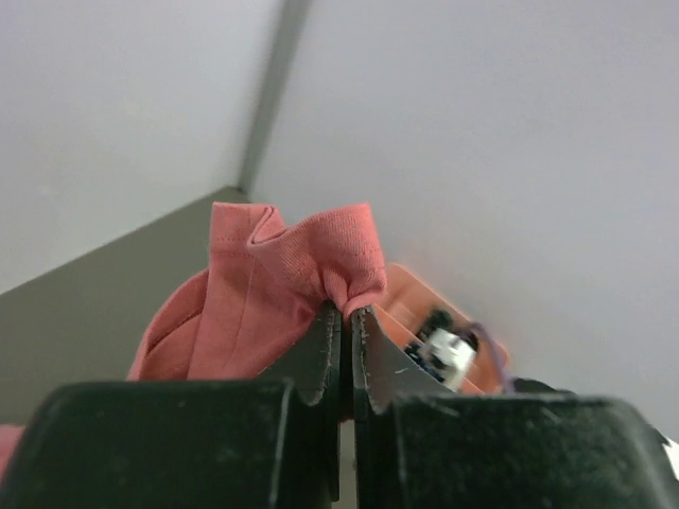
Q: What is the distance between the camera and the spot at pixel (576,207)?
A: About 64.4 cm.
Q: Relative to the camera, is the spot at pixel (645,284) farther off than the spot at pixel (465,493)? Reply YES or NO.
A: YES.
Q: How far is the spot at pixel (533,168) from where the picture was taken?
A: About 64.8 cm.
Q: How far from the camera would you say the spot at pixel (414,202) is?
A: About 78.3 cm.
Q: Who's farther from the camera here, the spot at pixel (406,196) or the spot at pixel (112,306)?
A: The spot at pixel (406,196).
